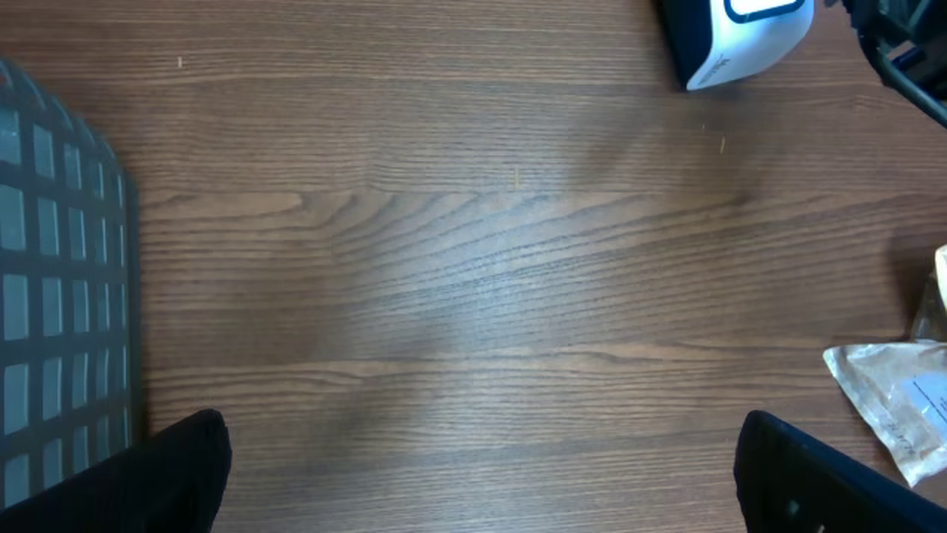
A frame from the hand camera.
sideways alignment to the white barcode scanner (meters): 0.186 right
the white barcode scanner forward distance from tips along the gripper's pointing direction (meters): 0.316
